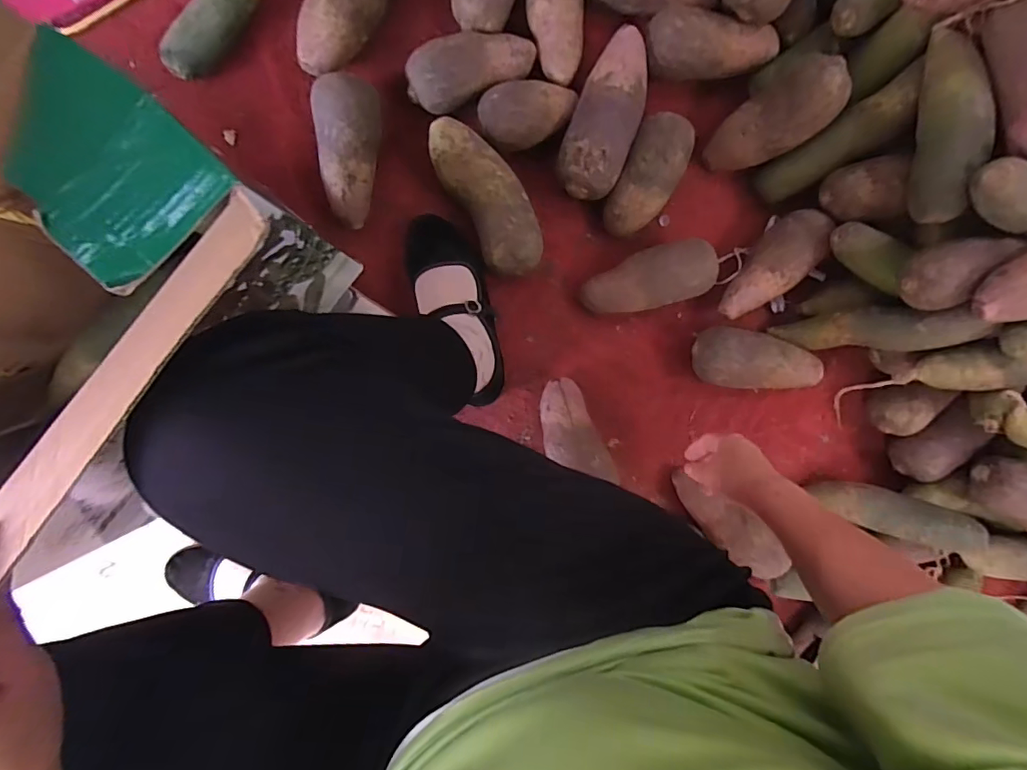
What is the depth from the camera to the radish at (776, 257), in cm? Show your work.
Opposite edges: (821, 211), (728, 319)
Real span across the line of sight ≈ 17.6 cm
Span in the image = √((821 − 728)² + (319 − 211)²) = 143 px
Focal length ≈ 500 px
Distance from the camera = focal length × real span ÷ span in the image = 500 × 17.6 ÷ 143 = 61.5 cm
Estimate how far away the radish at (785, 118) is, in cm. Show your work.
Opposite edges: (840, 55), (724, 171)
Real span across the line of sight ≈ 19.0 cm
Span in the image = √((840 − 724)² + (171 − 55)²) = 164 px
Distance from the camera = focal length × real span ÷ span in the image = 500 × 19.0 ÷ 164 = 57.9 cm
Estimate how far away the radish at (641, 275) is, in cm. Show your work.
Opposite edges: (580, 297), (718, 259)
Real span across the line of sight ≈ 17.9 cm
Span in the image = √((718 − 580)² + (297 − 259)²) = 143 px
Distance from the camera = focal length × real span ÷ span in the image = 500 × 17.9 ÷ 143 = 62.6 cm
